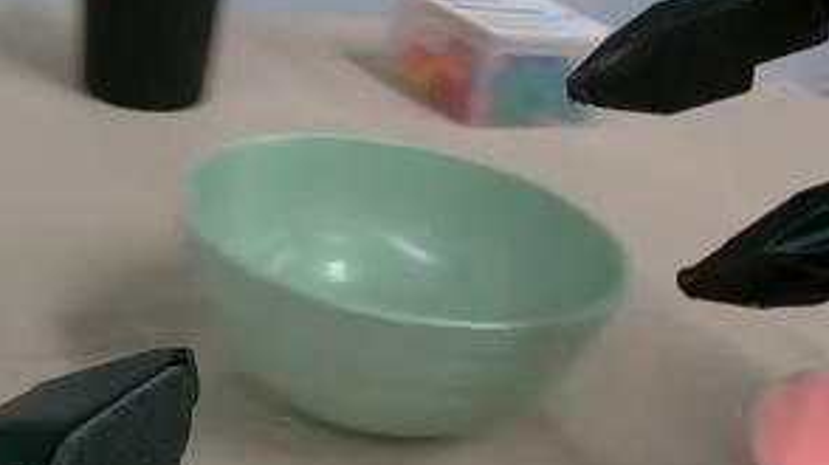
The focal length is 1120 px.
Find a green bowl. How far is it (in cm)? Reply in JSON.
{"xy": [401, 283], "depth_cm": 37.3}
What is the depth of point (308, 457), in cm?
30.6
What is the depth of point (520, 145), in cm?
60.7
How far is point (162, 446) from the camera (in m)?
0.094
